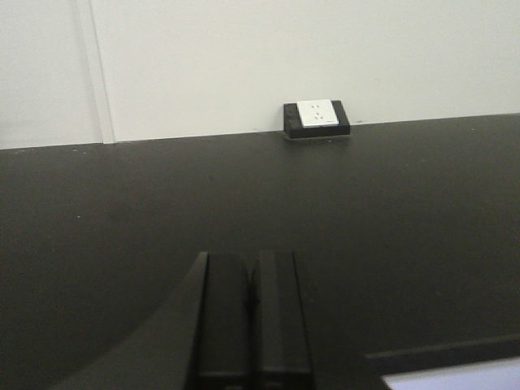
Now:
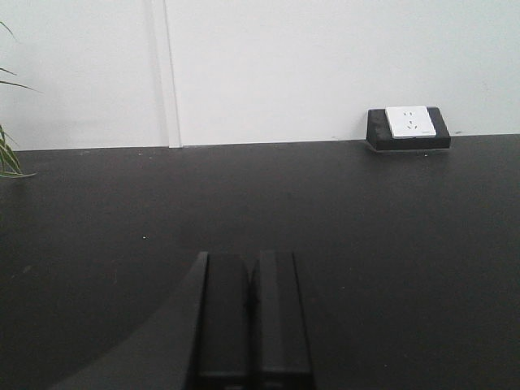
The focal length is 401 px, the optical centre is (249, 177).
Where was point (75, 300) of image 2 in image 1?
[18, 265]
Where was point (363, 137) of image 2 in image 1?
[281, 128]
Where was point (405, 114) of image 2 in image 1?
[312, 106]
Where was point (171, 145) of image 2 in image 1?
[105, 142]
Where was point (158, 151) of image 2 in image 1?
[92, 148]
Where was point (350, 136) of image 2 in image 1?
[269, 128]
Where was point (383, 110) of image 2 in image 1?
[295, 104]
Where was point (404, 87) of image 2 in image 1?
[311, 83]
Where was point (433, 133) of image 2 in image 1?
[336, 122]
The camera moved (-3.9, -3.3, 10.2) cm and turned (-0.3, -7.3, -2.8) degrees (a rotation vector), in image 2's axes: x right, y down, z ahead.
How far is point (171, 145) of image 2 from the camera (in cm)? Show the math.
Same point in image 1: (105, 142)
Lens distortion: small
With the camera's turn undone = (105, 142) rotated by (0.3, 7.3, 2.8) degrees = (162, 136)
Parallax in x = 162 − 171 = -9 px, too small to triangulate
Depth ≈ 89.9 cm
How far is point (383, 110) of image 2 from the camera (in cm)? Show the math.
Same point in image 1: (295, 104)
Lens distortion: small
With the camera's turn undone = (295, 104) rotated by (0.3, 7.3, 2.8) degrees = (352, 104)
Parallax in x = 352 − 383 = -31 px
Pixels from centre = 352 − 249 = 103 px
Depth = (focal length × move right − pixels from centre × move ahead) / parallax = (401 × (-3.9) − 103 × 10.2) / (-31) = (-1563.9 − 1050.6) / (-31) = -2614.5 / (-31) = 84.3 cm
